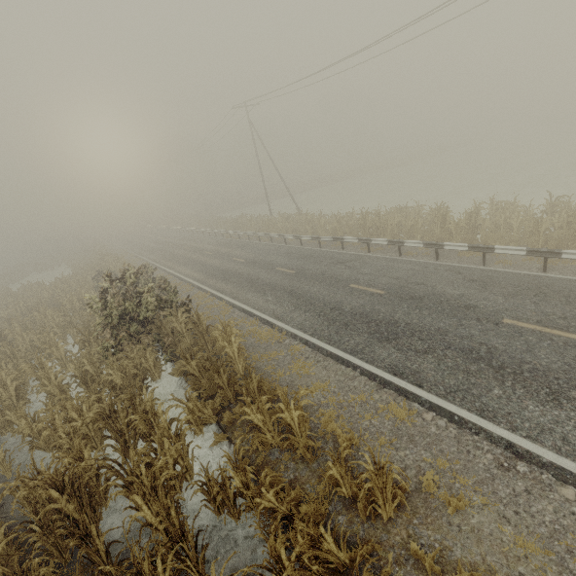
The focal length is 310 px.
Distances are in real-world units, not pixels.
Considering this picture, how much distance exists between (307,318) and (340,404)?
173 inches

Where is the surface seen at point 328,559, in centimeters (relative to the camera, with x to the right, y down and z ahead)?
(58, 392, 455)

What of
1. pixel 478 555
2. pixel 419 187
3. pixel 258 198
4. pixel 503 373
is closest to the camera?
pixel 478 555

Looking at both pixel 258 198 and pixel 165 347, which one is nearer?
pixel 165 347

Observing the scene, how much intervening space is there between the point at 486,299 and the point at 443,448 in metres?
5.78

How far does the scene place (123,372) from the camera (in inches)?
393

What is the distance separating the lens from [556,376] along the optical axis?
6.64 meters

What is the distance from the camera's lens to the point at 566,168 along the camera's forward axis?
28065 mm

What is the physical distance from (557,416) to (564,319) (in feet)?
11.7

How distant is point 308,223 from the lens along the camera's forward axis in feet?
79.6

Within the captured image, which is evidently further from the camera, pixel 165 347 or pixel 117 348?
pixel 165 347

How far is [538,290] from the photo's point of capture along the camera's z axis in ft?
32.0

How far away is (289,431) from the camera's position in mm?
7341

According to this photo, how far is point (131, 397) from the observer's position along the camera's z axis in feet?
26.3

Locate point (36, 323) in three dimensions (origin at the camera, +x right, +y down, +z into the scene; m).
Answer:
(-14.42, 2.01, 17.89)

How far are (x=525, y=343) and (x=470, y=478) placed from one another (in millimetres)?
3996

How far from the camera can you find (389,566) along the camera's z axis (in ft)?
14.6

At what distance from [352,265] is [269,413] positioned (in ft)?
31.9

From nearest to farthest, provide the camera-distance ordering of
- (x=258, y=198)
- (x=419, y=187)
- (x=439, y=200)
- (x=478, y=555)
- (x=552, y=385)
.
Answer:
1. (x=478, y=555)
2. (x=552, y=385)
3. (x=439, y=200)
4. (x=419, y=187)
5. (x=258, y=198)

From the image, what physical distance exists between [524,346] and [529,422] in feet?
7.77

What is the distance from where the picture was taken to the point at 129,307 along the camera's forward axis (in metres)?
10.9

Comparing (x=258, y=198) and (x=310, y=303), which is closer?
(x=310, y=303)

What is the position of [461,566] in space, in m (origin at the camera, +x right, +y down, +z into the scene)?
(2.44, 3.91, 4.43)
